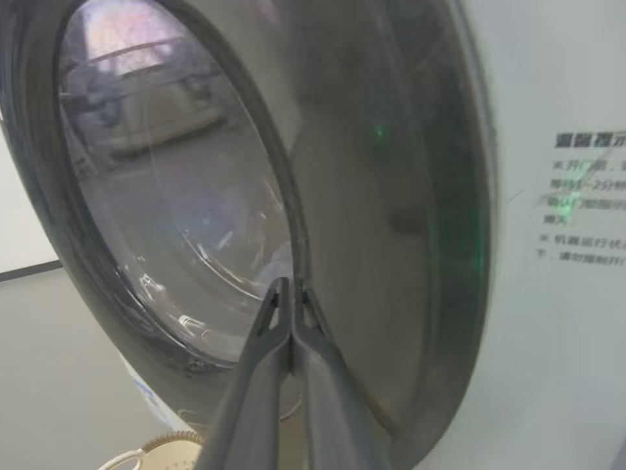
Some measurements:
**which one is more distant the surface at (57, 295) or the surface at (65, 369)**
surface at (57, 295)

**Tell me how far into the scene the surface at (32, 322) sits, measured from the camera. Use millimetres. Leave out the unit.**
962

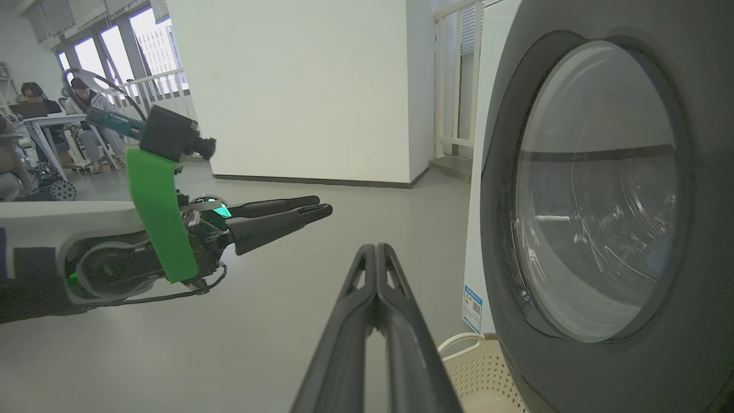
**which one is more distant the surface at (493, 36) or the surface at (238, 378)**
surface at (238, 378)

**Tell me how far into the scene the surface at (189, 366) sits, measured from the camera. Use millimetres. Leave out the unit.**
639

